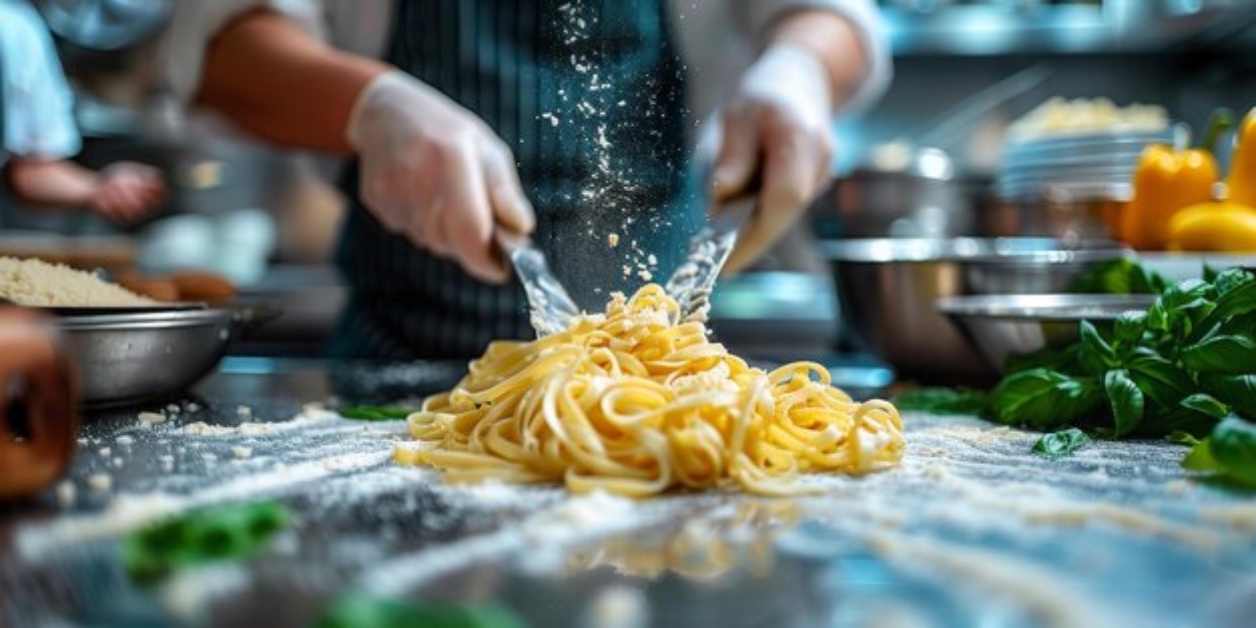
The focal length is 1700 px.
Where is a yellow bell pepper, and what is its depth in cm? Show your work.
Pixel: (1164, 191)
Opposite edges: (1126, 241), (1198, 149)
Apparent span = sqrt((1198 - 1126)**2 + (241 - 149)**2) = 117 px
True span ~ 9.3 cm
Distance = focal length * true span / apparent span = 1700 * 9.3 / 117 = 135.1 cm
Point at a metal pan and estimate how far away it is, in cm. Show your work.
Pixel: (147, 350)
Opposite edges: (77, 364), (271, 316)
Apparent span = sqrt((271 - 77)**2 + (364 - 316)**2) = 200 px
True span ~ 12.0 cm
Distance = focal length * true span / apparent span = 1700 * 12.0 / 200 = 102.0 cm
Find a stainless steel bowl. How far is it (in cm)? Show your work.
Pixel: (937, 273)
Opposite edges: (843, 311), (1122, 253)
Apparent span = sqrt((1122 - 843)**2 + (311 - 253)**2) = 285 px
True span ~ 20.9 cm
Distance = focal length * true span / apparent span = 1700 * 20.9 / 285 = 124.7 cm
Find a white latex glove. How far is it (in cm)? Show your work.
Pixel: (775, 143)
Opposite edges: (749, 263), (793, 45)
Apparent span = sqrt((793 - 749)**2 + (263 - 45)**2) = 222 px
True span ~ 17.4 cm
Distance = focal length * true span / apparent span = 1700 * 17.4 / 222 = 133.2 cm
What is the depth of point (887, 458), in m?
0.908
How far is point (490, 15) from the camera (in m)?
1.445
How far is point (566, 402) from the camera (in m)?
0.909
